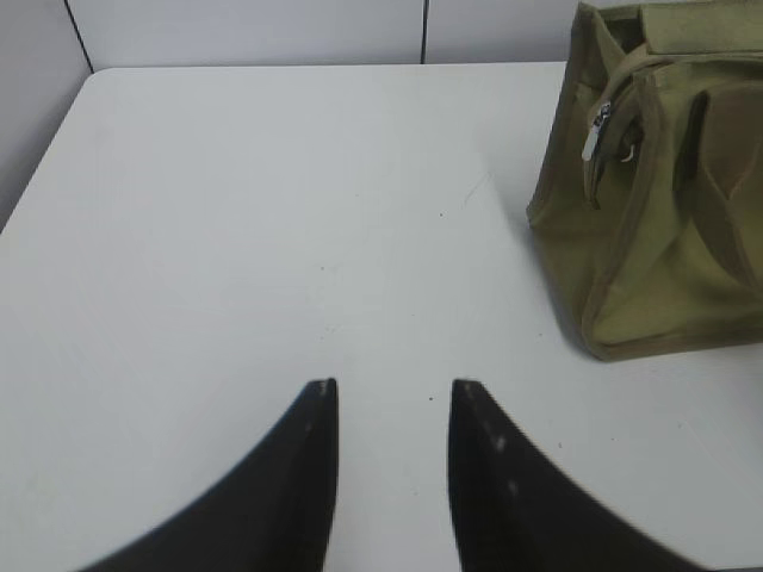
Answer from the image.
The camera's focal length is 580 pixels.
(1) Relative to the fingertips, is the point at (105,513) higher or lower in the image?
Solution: lower
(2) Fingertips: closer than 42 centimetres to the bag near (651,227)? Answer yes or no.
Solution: yes
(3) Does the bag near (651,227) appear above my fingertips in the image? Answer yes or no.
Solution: yes
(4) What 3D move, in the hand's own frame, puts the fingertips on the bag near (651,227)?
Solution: right 16.6 centimetres, down 3.4 centimetres and forward 26.1 centimetres
